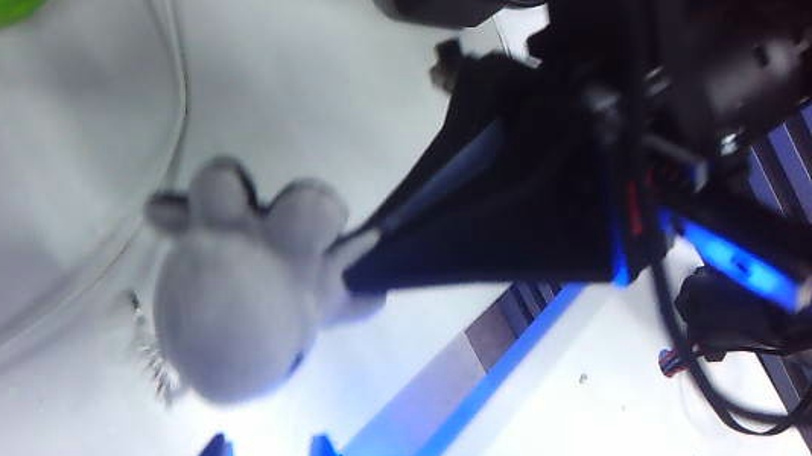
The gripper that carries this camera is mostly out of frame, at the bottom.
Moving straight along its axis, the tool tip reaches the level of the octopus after 0.087 metres.
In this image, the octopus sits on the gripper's left.
